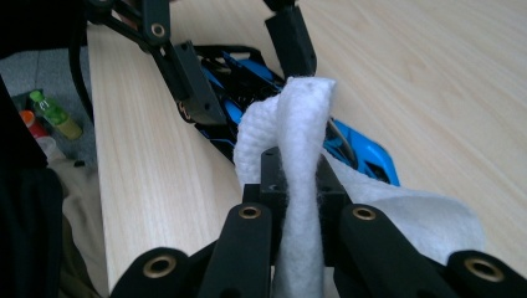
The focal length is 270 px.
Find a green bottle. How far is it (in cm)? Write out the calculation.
Pixel: (46, 106)
Opposite edges: (32, 92), (76, 136)
Apparent size = sqrt((76 - 32)^2 + (136 - 92)^2) = 62 px
True size ≈ 20.8 cm
Distance from the camera = focal length * true size / apparent size = 270 * 20.8 / 62 = 90.6 cm
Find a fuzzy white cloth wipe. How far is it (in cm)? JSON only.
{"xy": [284, 121], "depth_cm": 9.2}
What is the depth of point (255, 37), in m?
0.251
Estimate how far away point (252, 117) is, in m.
0.102
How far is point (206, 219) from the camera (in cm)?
15.1
